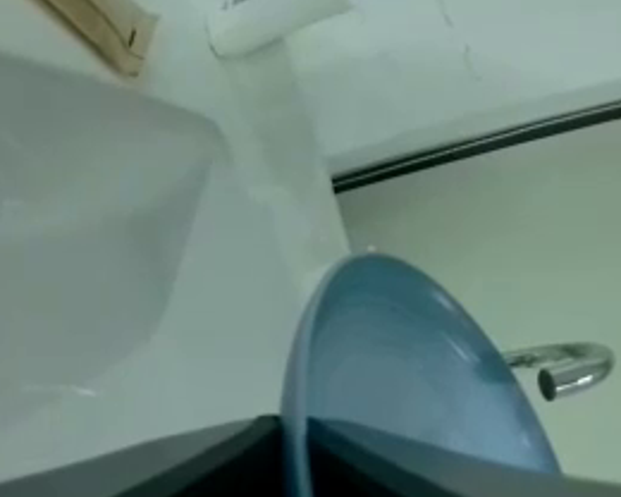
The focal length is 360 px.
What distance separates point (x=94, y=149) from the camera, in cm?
approximately 21.2 cm
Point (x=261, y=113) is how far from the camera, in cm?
approximately 37.1 cm
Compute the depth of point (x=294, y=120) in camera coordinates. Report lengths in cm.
approximately 38.4 cm
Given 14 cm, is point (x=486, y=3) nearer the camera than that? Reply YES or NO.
NO
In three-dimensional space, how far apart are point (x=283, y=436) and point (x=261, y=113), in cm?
approximately 34.0 cm
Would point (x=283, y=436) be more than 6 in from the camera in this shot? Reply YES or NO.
NO
